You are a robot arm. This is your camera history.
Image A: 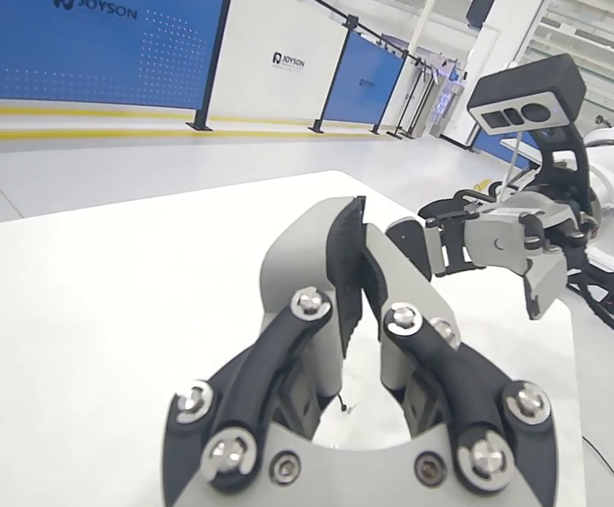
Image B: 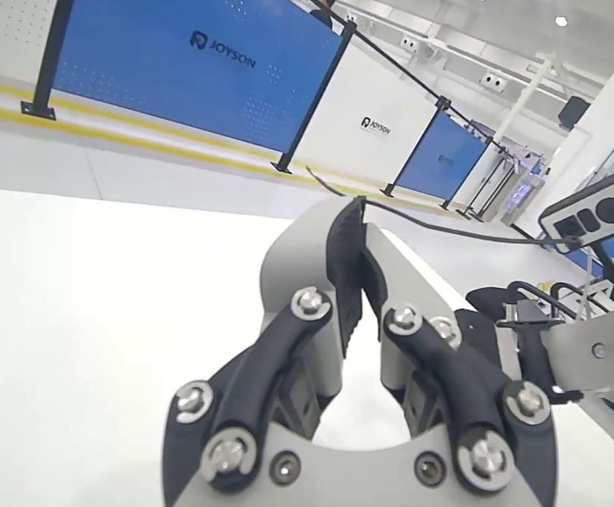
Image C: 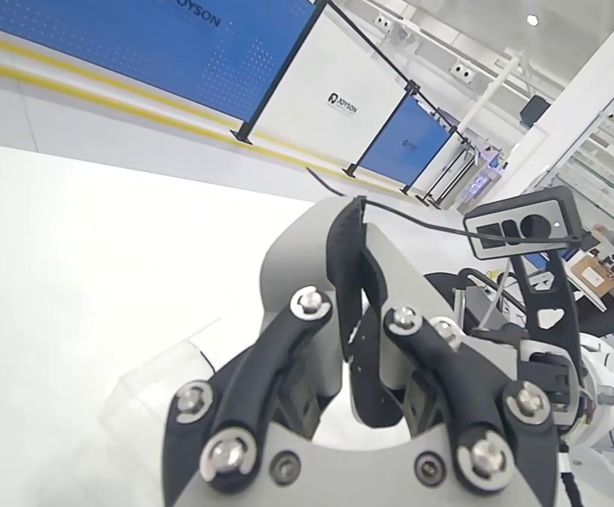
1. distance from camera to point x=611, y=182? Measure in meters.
About 4.39 m
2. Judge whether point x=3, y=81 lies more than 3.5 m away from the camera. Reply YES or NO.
NO
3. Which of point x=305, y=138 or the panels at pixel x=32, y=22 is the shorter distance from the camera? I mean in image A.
The panels at pixel x=32, y=22
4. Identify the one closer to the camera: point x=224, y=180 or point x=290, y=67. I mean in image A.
Point x=224, y=180
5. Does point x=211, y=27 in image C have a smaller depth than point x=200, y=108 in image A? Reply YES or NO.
YES
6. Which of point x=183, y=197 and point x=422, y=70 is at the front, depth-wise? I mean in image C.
Point x=183, y=197
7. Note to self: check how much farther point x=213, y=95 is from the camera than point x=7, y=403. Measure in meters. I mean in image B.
About 1.95 m
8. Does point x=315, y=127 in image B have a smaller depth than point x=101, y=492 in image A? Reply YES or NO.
NO
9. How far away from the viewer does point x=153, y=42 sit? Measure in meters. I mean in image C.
About 1.94 m
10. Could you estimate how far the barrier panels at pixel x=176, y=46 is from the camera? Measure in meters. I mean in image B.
About 1.90 m
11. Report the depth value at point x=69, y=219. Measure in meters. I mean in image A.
About 0.41 m
